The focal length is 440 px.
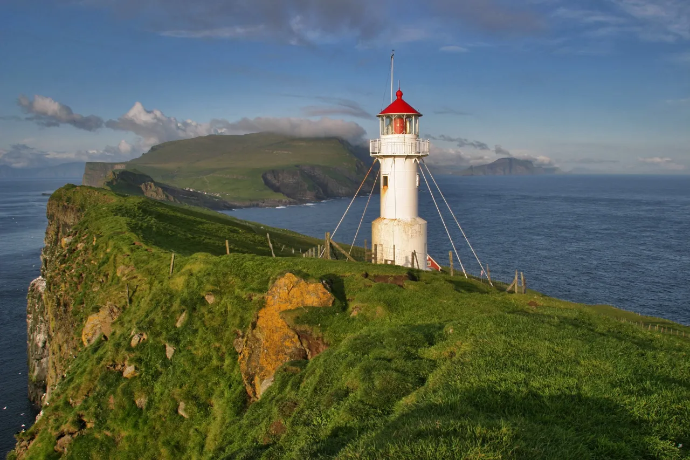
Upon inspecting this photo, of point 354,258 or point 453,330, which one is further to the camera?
point 354,258

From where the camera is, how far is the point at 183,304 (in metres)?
23.4

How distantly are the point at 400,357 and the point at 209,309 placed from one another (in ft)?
42.7

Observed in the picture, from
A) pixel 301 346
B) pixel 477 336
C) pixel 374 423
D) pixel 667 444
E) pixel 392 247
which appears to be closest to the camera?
pixel 667 444

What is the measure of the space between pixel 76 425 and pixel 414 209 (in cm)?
2252

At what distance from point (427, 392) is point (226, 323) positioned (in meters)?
13.8

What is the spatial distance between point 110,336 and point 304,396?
18.3 m

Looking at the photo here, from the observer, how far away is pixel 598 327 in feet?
49.5

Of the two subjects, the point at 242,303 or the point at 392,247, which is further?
the point at 392,247

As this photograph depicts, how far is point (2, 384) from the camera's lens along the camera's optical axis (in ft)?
143

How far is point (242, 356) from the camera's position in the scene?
1977 centimetres

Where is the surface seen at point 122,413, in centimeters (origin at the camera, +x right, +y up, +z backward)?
(-1057, -871, -2102)

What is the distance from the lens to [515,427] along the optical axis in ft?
25.5

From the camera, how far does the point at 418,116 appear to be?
29.7 metres

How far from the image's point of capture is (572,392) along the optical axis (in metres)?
9.62

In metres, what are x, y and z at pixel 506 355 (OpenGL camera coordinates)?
(4.25, -3.28, -11.62)

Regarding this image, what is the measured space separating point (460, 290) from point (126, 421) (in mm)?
16789

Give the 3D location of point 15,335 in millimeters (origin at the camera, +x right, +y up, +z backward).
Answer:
(-39056, -12518, -52531)

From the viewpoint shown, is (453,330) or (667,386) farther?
(453,330)

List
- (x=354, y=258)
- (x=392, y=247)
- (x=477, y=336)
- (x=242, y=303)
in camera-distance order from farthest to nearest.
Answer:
(x=354, y=258) > (x=392, y=247) > (x=242, y=303) > (x=477, y=336)

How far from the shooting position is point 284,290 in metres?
19.6

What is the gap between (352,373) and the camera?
1243cm

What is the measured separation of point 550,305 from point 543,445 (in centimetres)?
1296
